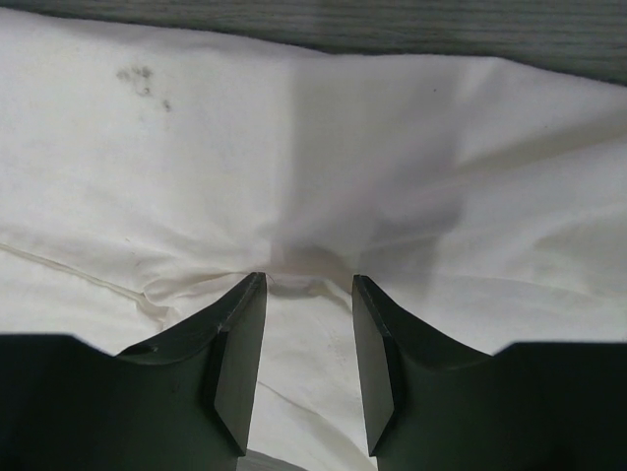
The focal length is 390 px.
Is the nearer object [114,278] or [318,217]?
[318,217]

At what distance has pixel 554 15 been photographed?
0.353 feet

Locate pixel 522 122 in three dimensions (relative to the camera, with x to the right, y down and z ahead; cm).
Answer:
(6.4, -3.5, 11.8)

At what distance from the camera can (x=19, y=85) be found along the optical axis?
0.166 meters

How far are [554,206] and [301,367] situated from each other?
131 mm

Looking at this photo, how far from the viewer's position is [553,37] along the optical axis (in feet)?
0.361

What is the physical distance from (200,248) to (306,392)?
0.302 feet

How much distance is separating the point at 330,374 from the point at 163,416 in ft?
0.452

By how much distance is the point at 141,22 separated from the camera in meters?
0.143

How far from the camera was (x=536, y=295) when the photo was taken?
0.458 ft

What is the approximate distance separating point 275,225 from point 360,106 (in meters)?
0.058

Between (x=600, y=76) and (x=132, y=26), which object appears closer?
(x=600, y=76)

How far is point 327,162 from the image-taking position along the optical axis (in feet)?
0.460

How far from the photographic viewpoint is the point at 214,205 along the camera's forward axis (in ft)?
0.534

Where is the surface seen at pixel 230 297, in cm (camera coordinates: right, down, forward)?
(-2.4, 1.8, 11.3)

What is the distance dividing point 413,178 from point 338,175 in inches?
1.07

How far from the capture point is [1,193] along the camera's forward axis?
0.205 meters

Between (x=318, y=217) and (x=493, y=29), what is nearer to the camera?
(x=493, y=29)

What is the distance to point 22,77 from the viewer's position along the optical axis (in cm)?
16.3

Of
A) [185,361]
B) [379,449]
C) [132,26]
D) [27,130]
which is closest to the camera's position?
[185,361]

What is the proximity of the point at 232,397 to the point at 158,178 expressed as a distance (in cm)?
10.8

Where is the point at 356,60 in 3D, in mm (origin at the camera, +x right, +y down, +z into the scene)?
(14, -56, 123)

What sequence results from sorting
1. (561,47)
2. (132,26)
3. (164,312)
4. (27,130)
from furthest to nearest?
1. (164,312)
2. (27,130)
3. (132,26)
4. (561,47)
